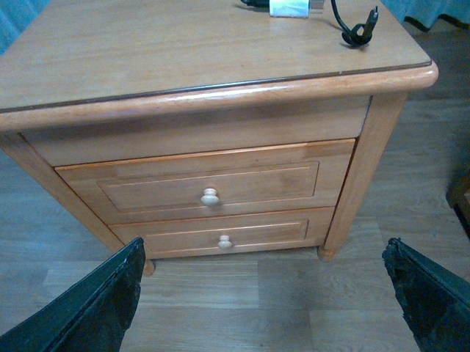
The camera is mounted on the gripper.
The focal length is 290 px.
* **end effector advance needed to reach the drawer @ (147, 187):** 26.6 cm
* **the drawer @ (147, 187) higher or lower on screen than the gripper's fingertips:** higher
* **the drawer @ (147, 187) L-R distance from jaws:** left by 12.9 cm
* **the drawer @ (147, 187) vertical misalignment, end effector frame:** down by 14.1 cm
